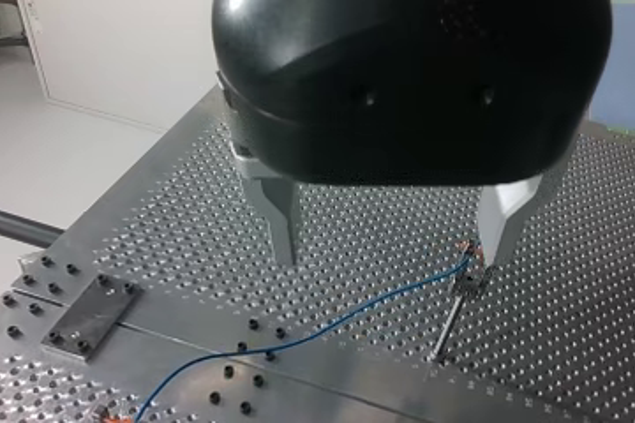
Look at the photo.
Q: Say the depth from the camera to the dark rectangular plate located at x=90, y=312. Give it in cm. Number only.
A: 55.2
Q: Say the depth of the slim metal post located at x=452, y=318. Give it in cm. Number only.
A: 52.3
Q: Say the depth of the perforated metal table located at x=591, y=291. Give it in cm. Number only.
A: 68.6
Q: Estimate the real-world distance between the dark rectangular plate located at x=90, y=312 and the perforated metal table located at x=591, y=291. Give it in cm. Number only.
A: 58.9
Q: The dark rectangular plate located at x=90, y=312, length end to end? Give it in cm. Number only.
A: 9.5
